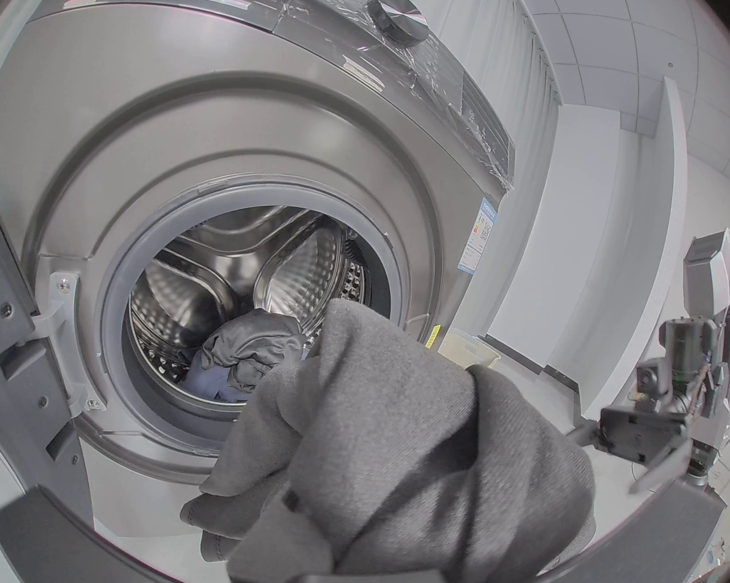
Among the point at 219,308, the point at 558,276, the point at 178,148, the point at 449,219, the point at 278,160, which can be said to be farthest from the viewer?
the point at 558,276

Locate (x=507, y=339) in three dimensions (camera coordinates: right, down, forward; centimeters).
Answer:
(152.4, 48.8, 221.2)

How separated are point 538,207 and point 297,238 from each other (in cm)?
261.6

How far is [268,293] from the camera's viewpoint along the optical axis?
1.525 feet

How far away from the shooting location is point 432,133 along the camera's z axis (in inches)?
7.91

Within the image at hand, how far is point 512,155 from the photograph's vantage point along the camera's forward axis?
12.17 inches

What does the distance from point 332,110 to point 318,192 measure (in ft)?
0.215

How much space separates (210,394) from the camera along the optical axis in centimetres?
29.7

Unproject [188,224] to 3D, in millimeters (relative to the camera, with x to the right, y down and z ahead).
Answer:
(-115, -46, 124)

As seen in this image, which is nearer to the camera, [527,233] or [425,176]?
[425,176]

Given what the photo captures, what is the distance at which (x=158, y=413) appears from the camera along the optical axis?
0.519ft

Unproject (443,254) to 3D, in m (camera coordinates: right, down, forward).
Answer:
(0.102, -0.049, 0.294)

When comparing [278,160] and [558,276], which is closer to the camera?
[278,160]

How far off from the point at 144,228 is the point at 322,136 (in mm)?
142

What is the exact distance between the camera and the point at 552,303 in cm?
193.9

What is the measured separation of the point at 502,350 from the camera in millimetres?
2228

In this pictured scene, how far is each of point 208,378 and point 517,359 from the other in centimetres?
265.7

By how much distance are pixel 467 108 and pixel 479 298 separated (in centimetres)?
179.5

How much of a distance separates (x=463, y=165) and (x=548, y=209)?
255.8 centimetres

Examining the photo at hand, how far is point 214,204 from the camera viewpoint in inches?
5.08

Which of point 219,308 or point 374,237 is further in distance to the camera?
point 219,308

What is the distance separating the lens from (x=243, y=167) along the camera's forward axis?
0.135 metres

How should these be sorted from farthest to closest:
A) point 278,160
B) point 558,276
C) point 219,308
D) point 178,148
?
point 558,276 > point 219,308 > point 278,160 > point 178,148
